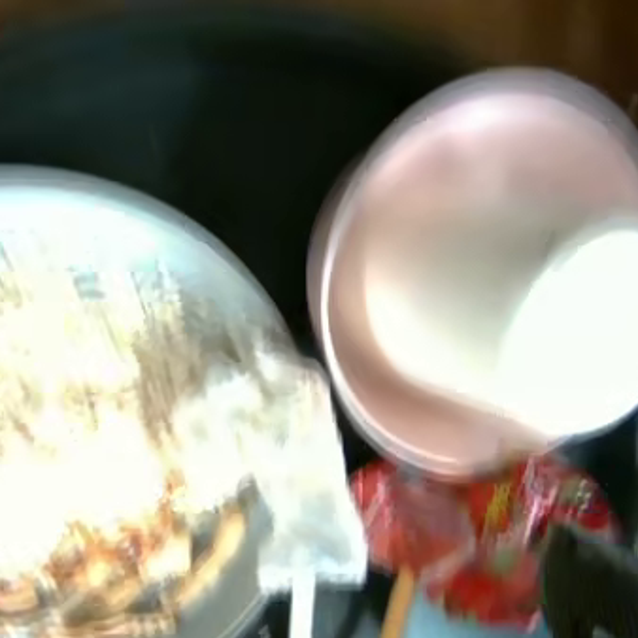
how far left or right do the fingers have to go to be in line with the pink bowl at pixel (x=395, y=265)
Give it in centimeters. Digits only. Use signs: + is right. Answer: 4.5
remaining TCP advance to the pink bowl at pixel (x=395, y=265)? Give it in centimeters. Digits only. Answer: 10.7
